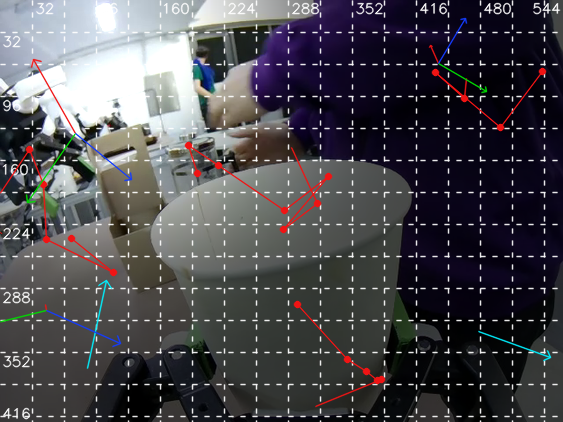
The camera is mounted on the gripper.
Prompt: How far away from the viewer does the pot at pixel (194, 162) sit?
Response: About 44.1 cm

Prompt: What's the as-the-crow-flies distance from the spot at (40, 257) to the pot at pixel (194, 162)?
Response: About 49.6 cm

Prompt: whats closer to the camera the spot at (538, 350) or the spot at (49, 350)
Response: The spot at (49, 350)

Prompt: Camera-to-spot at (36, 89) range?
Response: About 28.1 cm

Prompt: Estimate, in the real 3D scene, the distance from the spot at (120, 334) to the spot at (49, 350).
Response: About 11.5 cm

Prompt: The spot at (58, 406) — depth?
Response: About 23.6 cm

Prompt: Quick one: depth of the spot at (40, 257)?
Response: About 59.5 cm

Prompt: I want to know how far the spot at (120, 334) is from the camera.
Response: About 34.5 cm

